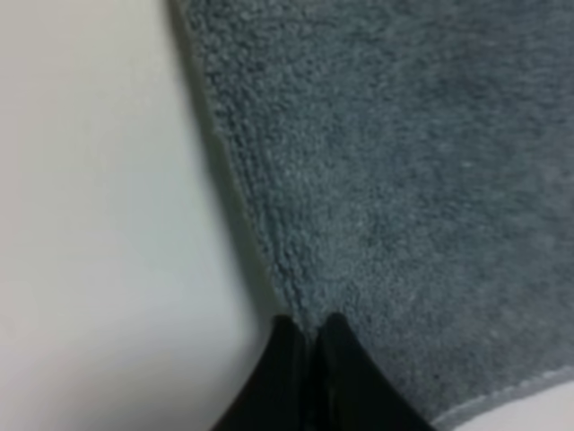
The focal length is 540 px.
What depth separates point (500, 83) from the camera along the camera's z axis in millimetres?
127

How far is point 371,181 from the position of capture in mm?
126

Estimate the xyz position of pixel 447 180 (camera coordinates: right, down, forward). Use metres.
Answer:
(0.038, -0.009, 0.131)

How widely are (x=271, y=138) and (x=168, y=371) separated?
6.3 centimetres

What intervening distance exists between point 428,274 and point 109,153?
0.256 feet

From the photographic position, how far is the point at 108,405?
134mm

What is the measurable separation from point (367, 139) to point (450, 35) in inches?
1.15

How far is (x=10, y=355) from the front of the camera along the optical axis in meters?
0.127

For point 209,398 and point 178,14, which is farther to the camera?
point 209,398

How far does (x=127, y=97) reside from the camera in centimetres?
11.7

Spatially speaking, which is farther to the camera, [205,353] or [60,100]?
[205,353]

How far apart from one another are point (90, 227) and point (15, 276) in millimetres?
19

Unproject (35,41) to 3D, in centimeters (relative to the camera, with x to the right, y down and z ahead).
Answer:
(-5.1, -3.5, 11.1)

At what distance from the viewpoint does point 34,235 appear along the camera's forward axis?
121 millimetres

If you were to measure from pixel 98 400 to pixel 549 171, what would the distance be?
12.2 cm

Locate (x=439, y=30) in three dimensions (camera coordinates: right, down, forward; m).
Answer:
(0.033, -0.041, 0.122)

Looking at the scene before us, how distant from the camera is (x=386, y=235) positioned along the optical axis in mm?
128

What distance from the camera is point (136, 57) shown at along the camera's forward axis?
0.115m

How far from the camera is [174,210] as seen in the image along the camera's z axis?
0.125 meters
